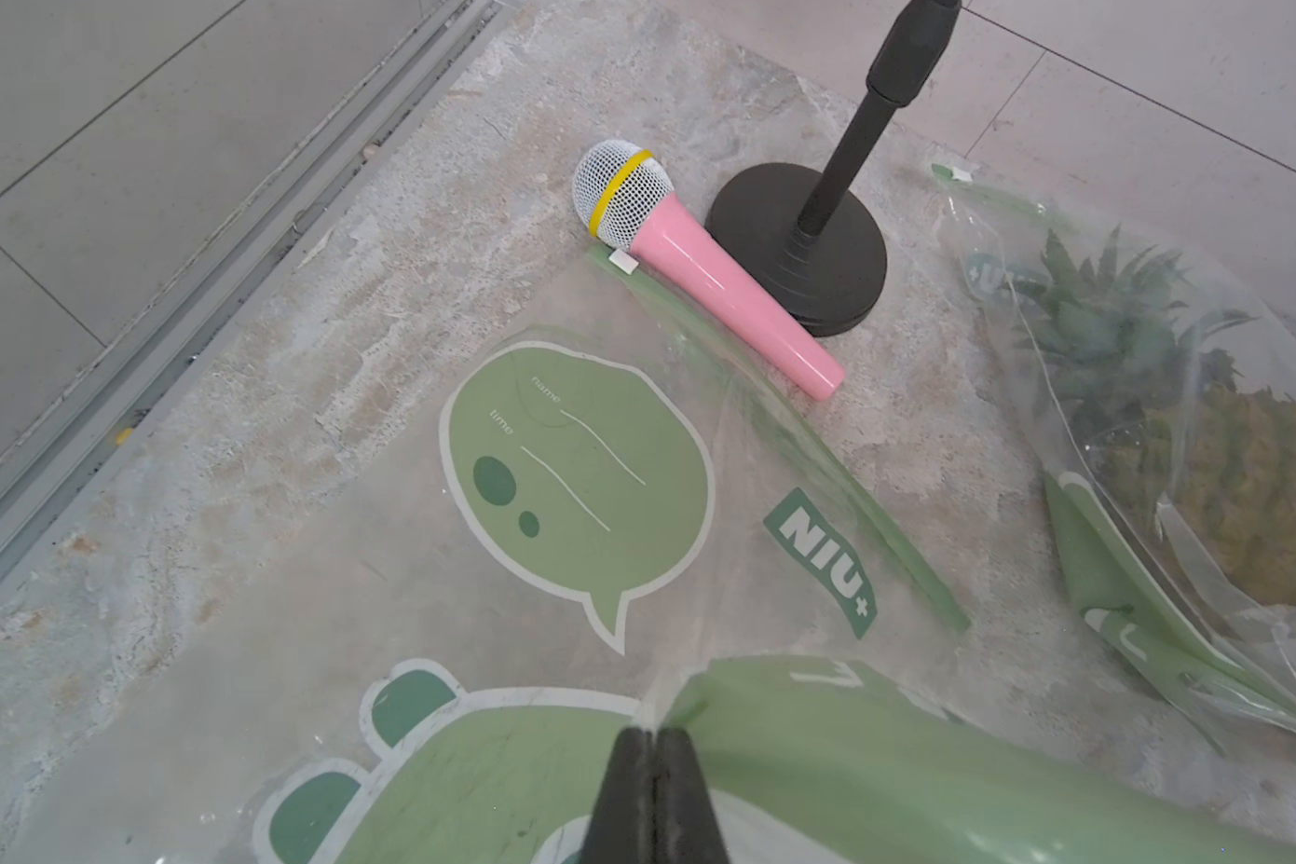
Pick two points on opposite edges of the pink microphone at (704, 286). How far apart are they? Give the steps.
True size ≈ 14.4 cm
Edges: (586, 154), (776, 366)
Size in pixels = √((776 − 586)² + (366 − 154)²) = 285 px
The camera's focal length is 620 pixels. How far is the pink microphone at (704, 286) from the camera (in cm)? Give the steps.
Distance from the camera = focal length × true size / size in pixels = 620 × 14.4 / 285 = 31.3 cm
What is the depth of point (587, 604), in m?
0.267
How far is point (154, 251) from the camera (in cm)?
31.6
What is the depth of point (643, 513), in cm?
28.8
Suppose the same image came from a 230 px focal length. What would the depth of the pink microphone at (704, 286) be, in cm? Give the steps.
Distance from the camera = focal length × true size / size in pixels = 230 × 14.4 / 285 = 11.6 cm
